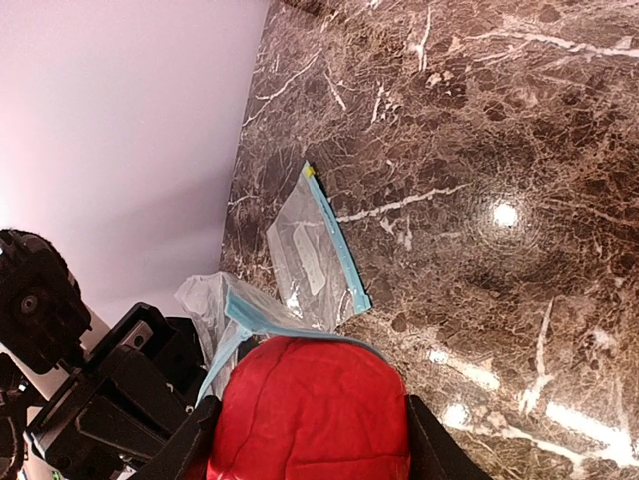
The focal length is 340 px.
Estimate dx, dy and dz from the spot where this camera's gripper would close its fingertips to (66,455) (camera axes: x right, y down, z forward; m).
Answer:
(-0.106, 0.041, 0.008)

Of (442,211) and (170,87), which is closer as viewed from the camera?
(442,211)

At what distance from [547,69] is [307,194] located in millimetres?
293

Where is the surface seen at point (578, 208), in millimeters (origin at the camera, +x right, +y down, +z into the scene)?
(150, -18, 150)

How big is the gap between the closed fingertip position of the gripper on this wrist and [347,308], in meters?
0.22

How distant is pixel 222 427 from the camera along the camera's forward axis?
7.8 centimetres

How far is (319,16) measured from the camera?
430 millimetres

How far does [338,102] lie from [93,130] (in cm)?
50.5

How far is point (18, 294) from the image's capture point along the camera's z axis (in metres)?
0.08

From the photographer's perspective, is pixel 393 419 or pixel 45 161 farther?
pixel 45 161

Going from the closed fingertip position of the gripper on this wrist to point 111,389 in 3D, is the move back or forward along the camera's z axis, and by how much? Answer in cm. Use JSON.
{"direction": "forward", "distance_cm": 2.9}

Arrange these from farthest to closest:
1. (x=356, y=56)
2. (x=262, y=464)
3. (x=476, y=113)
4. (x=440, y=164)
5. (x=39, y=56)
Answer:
1. (x=39, y=56)
2. (x=356, y=56)
3. (x=440, y=164)
4. (x=476, y=113)
5. (x=262, y=464)

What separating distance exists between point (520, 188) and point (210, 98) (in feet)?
2.15

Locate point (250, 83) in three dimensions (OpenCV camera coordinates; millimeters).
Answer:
(-135, -353, 707)

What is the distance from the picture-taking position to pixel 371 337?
0.938 ft

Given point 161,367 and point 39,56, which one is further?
point 39,56

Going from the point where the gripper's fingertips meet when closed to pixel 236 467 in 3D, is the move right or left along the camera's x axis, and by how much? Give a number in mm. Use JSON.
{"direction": "left", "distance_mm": 18}

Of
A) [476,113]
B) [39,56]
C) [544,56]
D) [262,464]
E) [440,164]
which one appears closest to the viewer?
[262,464]

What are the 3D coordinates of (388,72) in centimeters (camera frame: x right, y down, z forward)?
(7.6, -16.2, 29.7)

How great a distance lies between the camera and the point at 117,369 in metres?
0.13

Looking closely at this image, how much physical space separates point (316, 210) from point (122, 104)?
494mm

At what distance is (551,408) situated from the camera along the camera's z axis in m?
0.15

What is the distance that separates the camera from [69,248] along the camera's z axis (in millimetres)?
569

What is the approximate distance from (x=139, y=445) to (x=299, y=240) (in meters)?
0.32

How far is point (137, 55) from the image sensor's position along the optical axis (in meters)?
0.58

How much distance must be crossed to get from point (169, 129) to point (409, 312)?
0.60m

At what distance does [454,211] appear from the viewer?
0.747ft
